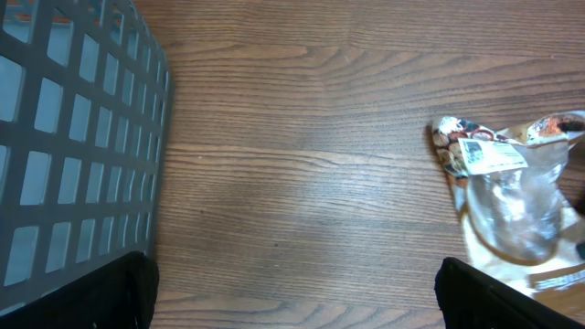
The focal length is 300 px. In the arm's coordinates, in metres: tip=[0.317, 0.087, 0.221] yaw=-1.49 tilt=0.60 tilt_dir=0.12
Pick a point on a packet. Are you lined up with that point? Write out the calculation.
Packet: pixel (523, 225)
Spot straight below the gripper: (298, 225)
Offset right in the picture ≈ 0.244 m
Offset up in the picture ≈ 0.002 m
Picture right, in the arm's axes = (cos(yaw), sin(yaw)) = (cos(-1.49), sin(-1.49)) = (0.081, -0.997)
Picture up, in the arm's axes = (-sin(yaw), cos(yaw)) = (0.997, 0.081)
Move = offset right × picture right + offset up × picture up = 0.244 × (0.081, -0.997) + 0.002 × (0.997, 0.081) = (0.022, -0.243) m
Goal = tip + move = (0.317, 0.087) + (0.022, -0.243) = (0.339, -0.156) m
Distance to move = √(0.022² + (-0.243)²) = 0.244 m
Lined up (within 0.02 m)? 0.244 ≥ 0.02, so no
